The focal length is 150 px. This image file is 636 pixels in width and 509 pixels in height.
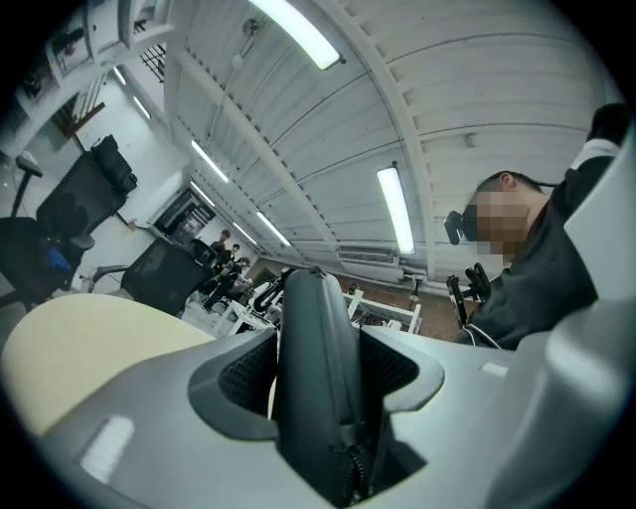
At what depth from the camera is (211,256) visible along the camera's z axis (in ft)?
3.919

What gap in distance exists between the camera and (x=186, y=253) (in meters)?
0.993

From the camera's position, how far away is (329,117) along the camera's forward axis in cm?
133.0

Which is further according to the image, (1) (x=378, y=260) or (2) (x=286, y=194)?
(2) (x=286, y=194)

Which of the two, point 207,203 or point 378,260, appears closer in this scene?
point 378,260

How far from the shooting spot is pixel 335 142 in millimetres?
1561

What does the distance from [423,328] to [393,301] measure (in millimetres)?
755

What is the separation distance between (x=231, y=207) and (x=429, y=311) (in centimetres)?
622.2

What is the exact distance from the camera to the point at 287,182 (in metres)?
2.365

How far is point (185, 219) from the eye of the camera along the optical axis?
13.268ft

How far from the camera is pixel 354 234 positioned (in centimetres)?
281.9

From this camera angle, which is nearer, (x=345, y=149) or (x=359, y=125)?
(x=359, y=125)

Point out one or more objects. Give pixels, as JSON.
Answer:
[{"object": "ribbed ceiling", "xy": [478, 89]}]

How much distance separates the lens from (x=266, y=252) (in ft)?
16.915

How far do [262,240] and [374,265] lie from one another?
151.85 inches

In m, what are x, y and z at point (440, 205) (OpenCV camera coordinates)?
(1.482, -0.581, 1.437)

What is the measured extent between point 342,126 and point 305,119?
0.488 meters

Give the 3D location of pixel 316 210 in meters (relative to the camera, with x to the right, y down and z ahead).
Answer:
(0.007, -0.844, 2.822)
